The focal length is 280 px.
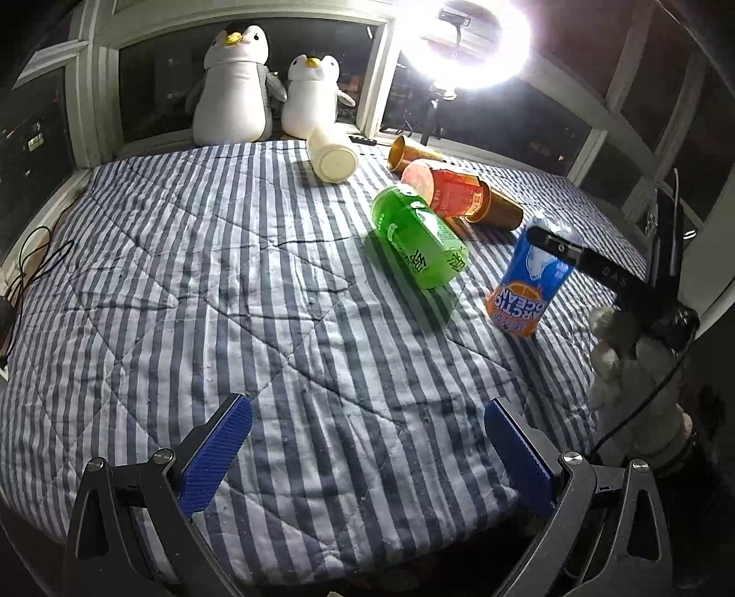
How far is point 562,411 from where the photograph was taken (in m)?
0.239

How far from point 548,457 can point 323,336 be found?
0.199m

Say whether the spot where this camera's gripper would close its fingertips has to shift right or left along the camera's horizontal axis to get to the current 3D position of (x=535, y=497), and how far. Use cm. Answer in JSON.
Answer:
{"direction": "right", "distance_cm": 5.1}

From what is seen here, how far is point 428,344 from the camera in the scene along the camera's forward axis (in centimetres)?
25.6

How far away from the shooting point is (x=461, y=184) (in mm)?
348

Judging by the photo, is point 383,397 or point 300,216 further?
point 300,216

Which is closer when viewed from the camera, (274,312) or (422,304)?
(274,312)

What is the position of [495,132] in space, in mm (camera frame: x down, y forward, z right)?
(-584, 716, 411)

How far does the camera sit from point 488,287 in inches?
12.95

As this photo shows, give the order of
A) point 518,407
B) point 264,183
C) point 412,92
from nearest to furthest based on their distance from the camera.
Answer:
point 518,407 < point 264,183 < point 412,92

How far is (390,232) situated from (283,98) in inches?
16.97

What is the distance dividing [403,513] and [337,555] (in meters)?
0.056

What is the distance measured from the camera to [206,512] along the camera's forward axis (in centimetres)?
13.2

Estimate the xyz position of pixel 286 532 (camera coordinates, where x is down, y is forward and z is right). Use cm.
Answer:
(14.6, 14.0, -5.5)

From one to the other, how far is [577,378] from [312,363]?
0.305 m

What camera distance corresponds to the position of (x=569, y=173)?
88.3cm

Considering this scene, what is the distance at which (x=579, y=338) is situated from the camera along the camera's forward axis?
12.32 inches

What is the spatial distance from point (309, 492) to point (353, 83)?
2.589 ft

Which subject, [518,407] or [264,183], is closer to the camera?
[518,407]

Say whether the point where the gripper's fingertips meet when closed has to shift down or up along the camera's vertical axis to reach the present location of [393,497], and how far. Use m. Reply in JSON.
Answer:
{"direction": "down", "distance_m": 0.096}

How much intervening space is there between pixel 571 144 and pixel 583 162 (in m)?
0.114

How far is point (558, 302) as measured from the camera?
349 mm

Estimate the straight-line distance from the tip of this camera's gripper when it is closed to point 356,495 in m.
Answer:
0.098

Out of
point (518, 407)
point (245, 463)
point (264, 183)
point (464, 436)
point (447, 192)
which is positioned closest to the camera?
point (245, 463)

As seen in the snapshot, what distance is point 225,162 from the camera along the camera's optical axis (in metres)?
0.405

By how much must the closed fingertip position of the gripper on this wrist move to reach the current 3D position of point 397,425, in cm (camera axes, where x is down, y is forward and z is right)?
(5.1, 7.3, 2.2)

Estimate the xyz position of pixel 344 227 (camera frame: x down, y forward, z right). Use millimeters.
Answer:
(-106, 341, -31)
